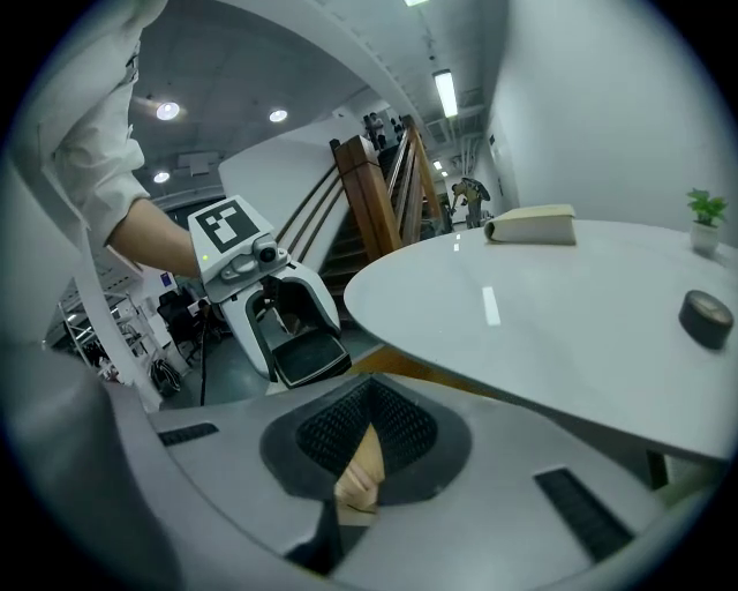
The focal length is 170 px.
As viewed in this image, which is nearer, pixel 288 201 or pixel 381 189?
pixel 381 189

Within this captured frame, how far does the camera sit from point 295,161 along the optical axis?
2.01m

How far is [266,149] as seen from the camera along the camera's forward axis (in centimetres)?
162.0

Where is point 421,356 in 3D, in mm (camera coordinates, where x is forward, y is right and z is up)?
(116, 33, -48)

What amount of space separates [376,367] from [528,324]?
11.09 inches

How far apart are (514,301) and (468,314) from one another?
0.05m

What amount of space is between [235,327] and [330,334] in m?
0.10

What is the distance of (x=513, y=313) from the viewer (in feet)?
0.39

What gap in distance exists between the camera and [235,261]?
14.8 cm

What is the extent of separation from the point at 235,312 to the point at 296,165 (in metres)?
2.75

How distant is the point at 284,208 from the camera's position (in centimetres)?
187.7

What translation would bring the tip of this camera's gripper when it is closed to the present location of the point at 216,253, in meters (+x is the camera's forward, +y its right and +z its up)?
(0.020, -0.142, 0.086)

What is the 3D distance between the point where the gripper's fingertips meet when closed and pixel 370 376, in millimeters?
6

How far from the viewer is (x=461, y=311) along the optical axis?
148 mm

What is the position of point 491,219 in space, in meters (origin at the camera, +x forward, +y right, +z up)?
(0.287, 0.227, 0.134)

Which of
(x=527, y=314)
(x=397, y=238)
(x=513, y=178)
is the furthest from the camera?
(x=513, y=178)

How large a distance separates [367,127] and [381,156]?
1.19m

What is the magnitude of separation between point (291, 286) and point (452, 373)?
0.19 meters

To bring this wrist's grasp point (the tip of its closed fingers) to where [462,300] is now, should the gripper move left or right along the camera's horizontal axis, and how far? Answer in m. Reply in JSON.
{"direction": "right", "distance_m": 0.095}

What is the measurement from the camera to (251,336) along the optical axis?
141 millimetres

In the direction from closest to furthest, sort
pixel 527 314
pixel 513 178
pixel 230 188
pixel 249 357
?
pixel 527 314, pixel 249 357, pixel 230 188, pixel 513 178

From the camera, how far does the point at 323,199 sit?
7.789 ft

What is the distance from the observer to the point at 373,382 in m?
0.10

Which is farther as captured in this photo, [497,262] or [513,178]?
[513,178]

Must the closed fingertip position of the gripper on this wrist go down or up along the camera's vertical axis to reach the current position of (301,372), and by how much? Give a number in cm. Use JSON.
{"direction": "down", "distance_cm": 2.1}

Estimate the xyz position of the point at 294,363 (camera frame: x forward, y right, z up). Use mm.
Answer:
(144, -75, -69)

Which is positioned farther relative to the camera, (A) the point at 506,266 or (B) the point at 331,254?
(B) the point at 331,254
